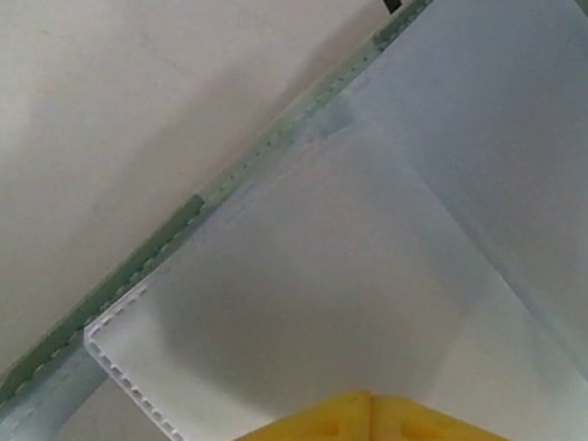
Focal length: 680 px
### Find the distance between the spot at pixel [176, 82] and the camera.
A: 9.5 inches
B: 4.5 inches
B: 4.5 inches

### Estimate the true distance between the spot at pixel [429, 323] and the spot at pixel [411, 9].
A: 1.2 inches
B: 2.4 inches
B: 2.4 inches

### Check whether the spot at pixel [411, 9] lies at a greater depth than the spot at pixel [117, 370].
A: Yes
B: No
A: Yes

### How far from the camera would you say the spot at pixel [429, 323] is?
A: 7.1 inches
B: 4.7 inches
B: 4.7 inches

### what is distance of the spot at pixel [257, 62] to the camera
A: 4.7 inches
B: 3.3 inches
A: 4.7 inches

### Q: distance between the spot at pixel [176, 82] and the spot at pixel [311, 294]?
A: 1.6 inches
B: 0.8 inches
A: 1.6 inches

